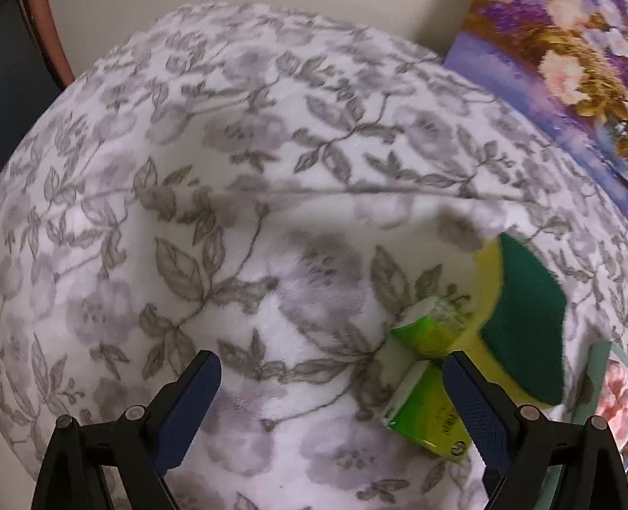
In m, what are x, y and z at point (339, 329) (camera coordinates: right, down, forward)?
(0.016, 0.047, 0.174)

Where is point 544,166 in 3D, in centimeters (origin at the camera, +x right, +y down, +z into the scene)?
(28.0, -11.6, 25.1)

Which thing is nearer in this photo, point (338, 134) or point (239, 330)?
point (239, 330)

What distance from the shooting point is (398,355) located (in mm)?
171

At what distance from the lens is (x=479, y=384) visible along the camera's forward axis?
7.8 centimetres

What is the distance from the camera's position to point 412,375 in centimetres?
15.6

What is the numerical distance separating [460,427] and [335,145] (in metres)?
0.224

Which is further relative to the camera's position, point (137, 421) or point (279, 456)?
point (279, 456)

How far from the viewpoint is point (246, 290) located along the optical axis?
0.583ft

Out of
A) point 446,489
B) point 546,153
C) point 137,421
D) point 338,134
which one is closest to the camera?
point 137,421

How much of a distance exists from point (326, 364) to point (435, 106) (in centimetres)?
27.6

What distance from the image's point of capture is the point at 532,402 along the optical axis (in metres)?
0.090

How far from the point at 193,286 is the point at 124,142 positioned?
17.2cm

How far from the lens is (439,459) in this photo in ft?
0.478

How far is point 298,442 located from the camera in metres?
0.148

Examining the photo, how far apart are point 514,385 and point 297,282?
0.457 ft

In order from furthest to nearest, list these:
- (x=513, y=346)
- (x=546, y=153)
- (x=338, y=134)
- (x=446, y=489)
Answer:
(x=546, y=153)
(x=338, y=134)
(x=446, y=489)
(x=513, y=346)

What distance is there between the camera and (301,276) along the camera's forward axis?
7.22 inches

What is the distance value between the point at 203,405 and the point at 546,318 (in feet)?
0.574

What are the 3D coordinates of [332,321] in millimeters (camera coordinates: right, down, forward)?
(11, 42, 175)

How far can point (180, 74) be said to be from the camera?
0.253m

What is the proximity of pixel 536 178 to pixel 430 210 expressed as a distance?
0.591 feet

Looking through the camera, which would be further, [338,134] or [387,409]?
[338,134]
